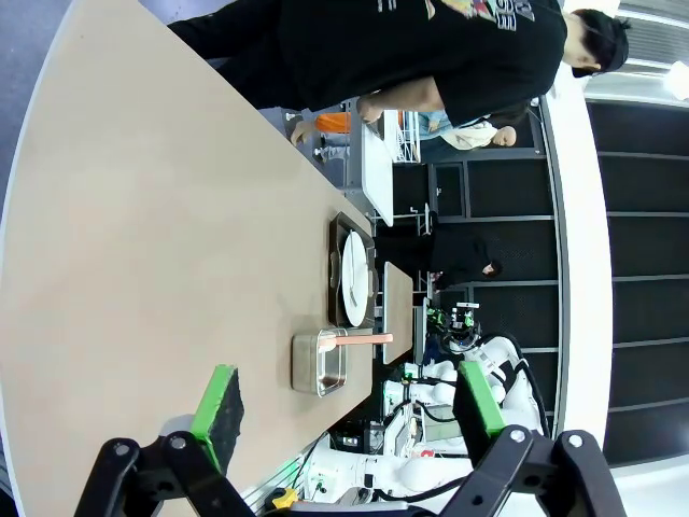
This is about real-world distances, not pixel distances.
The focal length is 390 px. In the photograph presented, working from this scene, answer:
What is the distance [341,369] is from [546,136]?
4.304 m

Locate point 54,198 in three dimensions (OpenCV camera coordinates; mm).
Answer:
(-237, -54, 255)

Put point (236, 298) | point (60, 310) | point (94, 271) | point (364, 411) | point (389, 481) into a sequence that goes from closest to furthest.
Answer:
point (60, 310), point (94, 271), point (236, 298), point (389, 481), point (364, 411)

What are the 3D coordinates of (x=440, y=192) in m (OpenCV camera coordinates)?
(1.115, -0.831, 4.336)

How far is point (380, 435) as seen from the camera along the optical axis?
2.235m

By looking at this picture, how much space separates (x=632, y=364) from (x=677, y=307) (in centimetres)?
89.4

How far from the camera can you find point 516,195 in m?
4.062

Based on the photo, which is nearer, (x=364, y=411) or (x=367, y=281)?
(x=367, y=281)

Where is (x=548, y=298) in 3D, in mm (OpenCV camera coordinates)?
(2251, 374, 3884)

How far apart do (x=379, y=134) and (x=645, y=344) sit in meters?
4.041

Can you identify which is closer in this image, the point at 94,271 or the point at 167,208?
the point at 94,271

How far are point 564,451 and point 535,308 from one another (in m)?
4.373

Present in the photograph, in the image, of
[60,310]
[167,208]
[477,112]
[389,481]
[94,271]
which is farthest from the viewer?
[389,481]

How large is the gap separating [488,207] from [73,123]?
171.04 inches

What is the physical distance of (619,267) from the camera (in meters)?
3.619

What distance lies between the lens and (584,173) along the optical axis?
3757 mm

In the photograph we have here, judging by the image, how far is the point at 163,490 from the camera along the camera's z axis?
0.091 metres

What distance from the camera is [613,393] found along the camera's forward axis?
11.554 ft

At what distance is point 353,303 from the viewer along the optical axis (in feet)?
3.369

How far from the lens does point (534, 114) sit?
4026 mm

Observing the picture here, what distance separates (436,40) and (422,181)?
12.025 feet

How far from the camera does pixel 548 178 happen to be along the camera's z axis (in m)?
3.953

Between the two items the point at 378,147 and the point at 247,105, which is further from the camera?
the point at 378,147
